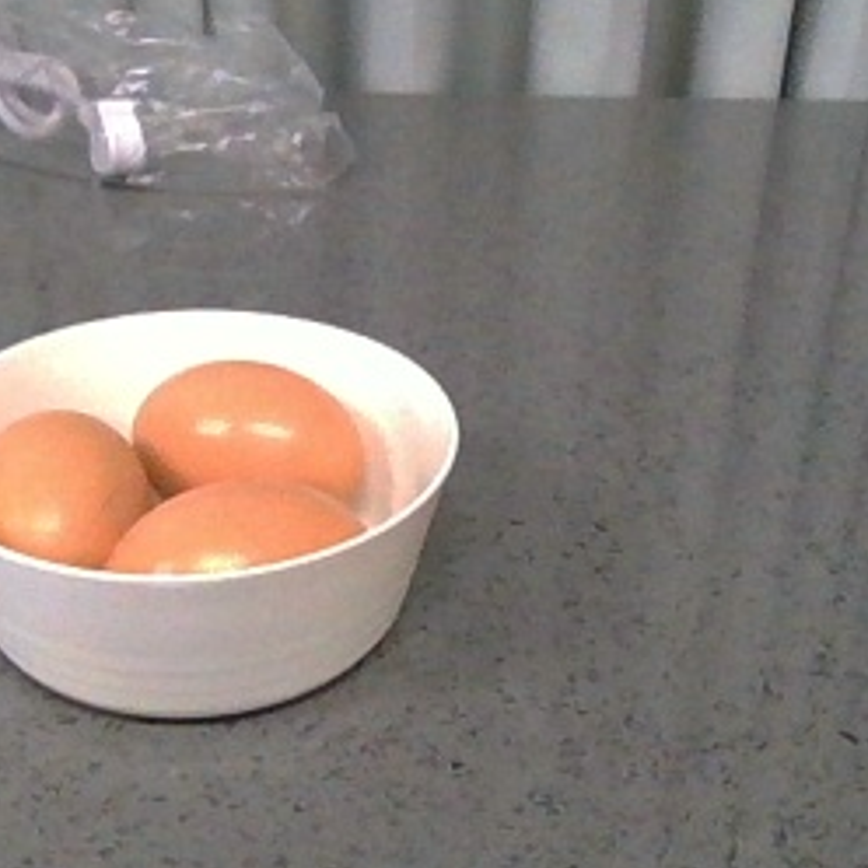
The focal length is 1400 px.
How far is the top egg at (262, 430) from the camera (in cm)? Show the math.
Actual size ≈ 5.3 cm
Opposite edges: (134, 425), (358, 434)
Size in pixels = √((358 - 134)² + (434 - 425)²) = 224 px
Depth = focal length × actual size / size in pixels = 1400 × 5.3 / 224 = 33.1 cm
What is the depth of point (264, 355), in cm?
34.6
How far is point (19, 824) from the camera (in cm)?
26.6
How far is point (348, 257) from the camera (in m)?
0.52
